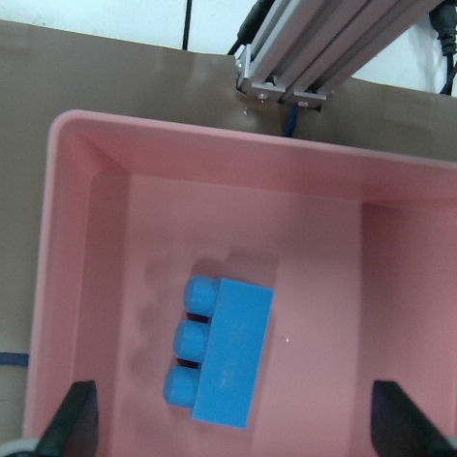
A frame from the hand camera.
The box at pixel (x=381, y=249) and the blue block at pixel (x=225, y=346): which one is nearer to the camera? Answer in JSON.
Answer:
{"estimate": "blue block"}
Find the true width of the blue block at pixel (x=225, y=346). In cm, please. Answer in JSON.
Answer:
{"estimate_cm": 6.0}
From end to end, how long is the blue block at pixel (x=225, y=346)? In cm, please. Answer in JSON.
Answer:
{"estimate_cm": 9.4}
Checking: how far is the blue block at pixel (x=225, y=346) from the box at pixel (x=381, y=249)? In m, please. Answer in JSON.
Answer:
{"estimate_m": 0.153}
